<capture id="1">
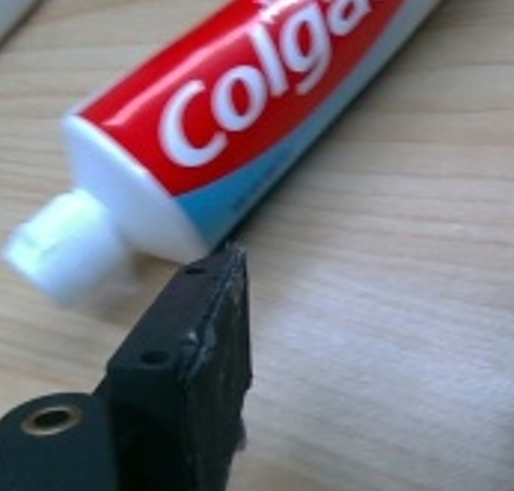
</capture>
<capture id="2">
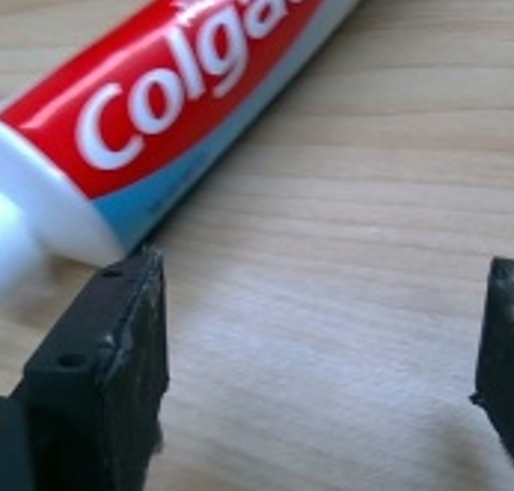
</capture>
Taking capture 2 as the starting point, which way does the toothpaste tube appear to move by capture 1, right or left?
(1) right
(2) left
(1)
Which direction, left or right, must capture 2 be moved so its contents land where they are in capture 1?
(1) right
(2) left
(1)
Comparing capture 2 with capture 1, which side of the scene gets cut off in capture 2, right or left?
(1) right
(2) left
(2)
